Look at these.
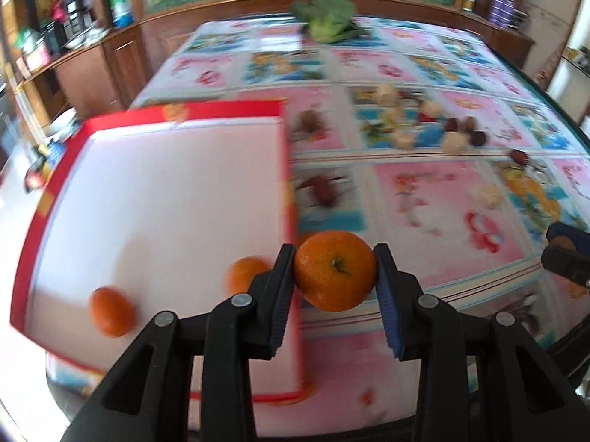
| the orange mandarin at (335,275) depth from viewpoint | 9.4 cm. |
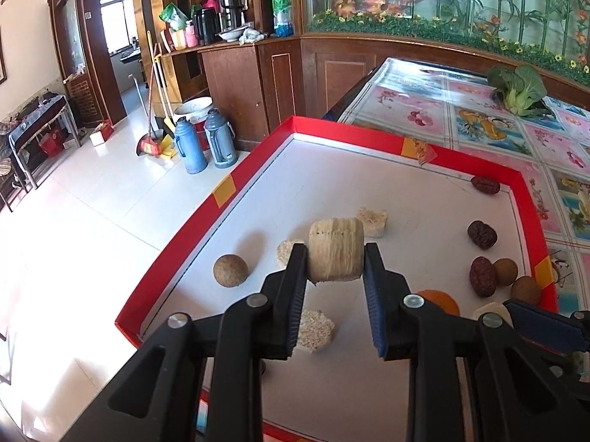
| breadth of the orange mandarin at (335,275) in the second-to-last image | 3.3 cm. |
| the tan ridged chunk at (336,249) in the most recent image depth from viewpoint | 10.6 cm. |
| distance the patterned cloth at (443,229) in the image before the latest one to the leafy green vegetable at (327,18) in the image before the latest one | 42.3 cm. |
